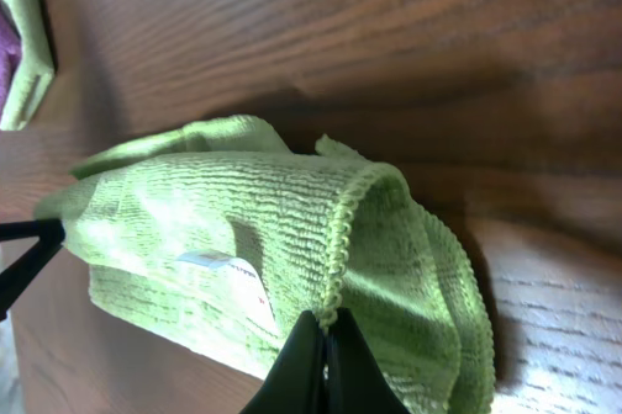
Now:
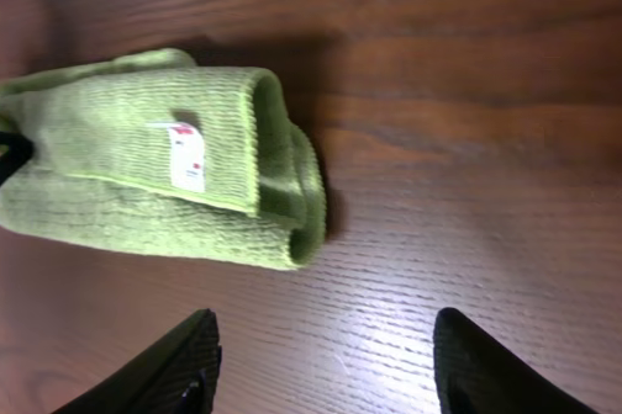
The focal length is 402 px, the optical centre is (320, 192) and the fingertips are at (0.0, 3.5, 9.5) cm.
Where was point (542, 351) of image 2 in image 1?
out of view
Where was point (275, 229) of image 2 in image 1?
[420, 398]
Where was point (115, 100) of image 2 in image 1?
[172, 191]
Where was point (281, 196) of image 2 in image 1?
[419, 322]
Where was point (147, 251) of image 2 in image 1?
[241, 369]
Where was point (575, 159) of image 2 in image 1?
out of view
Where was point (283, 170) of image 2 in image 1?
[421, 293]
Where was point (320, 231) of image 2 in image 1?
[487, 381]
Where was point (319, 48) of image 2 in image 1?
[470, 97]
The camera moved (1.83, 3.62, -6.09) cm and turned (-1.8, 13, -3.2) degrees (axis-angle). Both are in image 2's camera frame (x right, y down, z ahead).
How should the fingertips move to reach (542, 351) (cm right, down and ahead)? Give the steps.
In image 1: out of view, so can't triangulate
Depth by eye: about 14.7 cm
Right of the camera = (x - centre x) * depth / focal length = (542 - 320) * 14.7 / 402 = 8.1 cm
Down from the camera = (y - centre y) * depth / focal length = (351 - 192) * 14.7 / 402 = 5.8 cm
Offset = (right, down, depth) - fingertips = (8.1, 5.8, 14.7) - (0.0, 3.5, 9.5) = (8.1, 2.3, 5.2) cm
Between the fingers? no
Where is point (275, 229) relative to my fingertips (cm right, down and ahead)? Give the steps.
In image 1: (420, 398)
Lens distortion: small
Without the rotation = (420, 398) rotated by (1.8, -13, 3.2) degrees = (315, 380)
Shift in y = 380 - 229 = 151 px
Pixels from centre = 380 - 192 = 188 px
Depth = (focal length * move down - pixels from centre * move ahead) / shift = (402 * 3.62 - 188 * (-6.09)) / 151 = (1455.24 - (-1144.92)) / 151 = 2600.16 / 151 = 17.2 cm
Right of the camera = (x - centre x) * depth / focal length = (275 - 320) * 17.2 / 402 = -1.9 cm
Down from the camera = (y - centre y) * depth / focal length = (229 - 192) * 17.2 / 402 = 1.6 cm
Offset = (right, down, depth) - fingertips = (-1.9, 1.6, 17.2) - (0.0, 3.5, 9.5) = (-1.9, -1.9, 7.7) cm
Between the fingers? no
